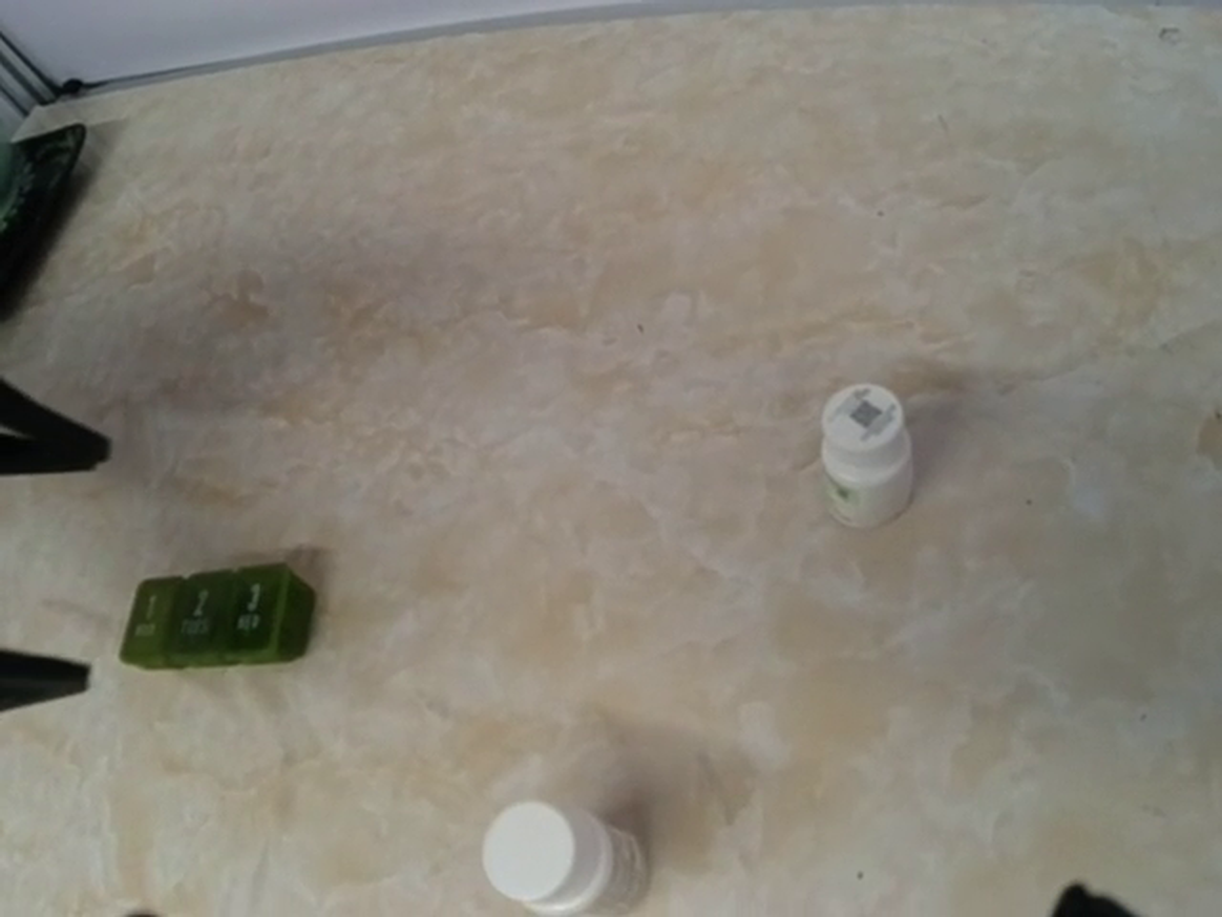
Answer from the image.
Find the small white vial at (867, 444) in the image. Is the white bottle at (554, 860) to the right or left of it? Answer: Left
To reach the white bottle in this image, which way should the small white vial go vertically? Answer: Down
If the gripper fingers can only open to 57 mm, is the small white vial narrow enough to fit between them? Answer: Yep
